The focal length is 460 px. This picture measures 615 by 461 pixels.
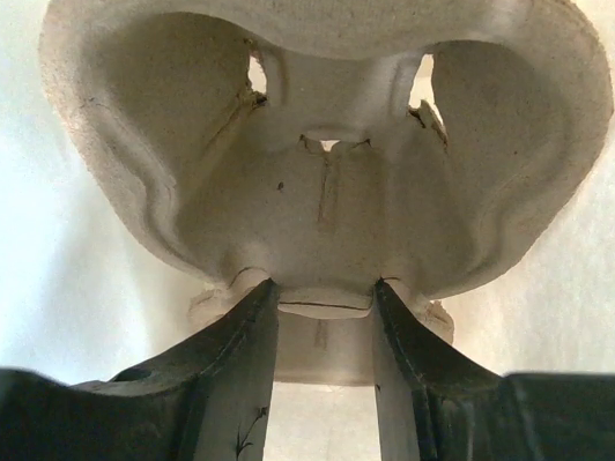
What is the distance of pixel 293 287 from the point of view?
14.0cm

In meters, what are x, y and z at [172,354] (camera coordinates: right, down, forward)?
(-0.025, 0.023, 0.087)

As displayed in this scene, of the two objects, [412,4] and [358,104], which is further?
[358,104]

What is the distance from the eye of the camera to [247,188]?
14.0 centimetres

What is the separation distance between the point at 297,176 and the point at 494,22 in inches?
3.16

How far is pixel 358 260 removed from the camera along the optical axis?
0.140 m

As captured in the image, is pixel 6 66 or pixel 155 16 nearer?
pixel 155 16

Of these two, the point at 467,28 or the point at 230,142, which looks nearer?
the point at 467,28

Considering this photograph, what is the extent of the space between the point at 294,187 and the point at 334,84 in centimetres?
3.3

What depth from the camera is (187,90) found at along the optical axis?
4.37 inches

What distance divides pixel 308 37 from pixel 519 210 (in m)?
0.068

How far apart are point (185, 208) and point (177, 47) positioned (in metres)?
0.043

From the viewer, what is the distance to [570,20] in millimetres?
69

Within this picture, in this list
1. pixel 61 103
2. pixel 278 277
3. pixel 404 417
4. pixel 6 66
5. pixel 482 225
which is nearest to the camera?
pixel 404 417

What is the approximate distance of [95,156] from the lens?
0.103m

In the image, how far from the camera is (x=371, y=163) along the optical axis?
143 mm

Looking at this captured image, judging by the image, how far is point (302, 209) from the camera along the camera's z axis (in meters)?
0.140

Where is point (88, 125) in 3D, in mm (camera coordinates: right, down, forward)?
(-45, -22, 96)

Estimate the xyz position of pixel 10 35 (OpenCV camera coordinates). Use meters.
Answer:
(-0.139, -0.092, 0.223)

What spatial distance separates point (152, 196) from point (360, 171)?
0.203ft

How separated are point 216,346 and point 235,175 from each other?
6.2 cm

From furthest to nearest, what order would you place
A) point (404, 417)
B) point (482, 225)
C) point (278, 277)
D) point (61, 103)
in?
point (278, 277) → point (482, 225) → point (61, 103) → point (404, 417)

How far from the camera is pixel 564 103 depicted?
0.081 m
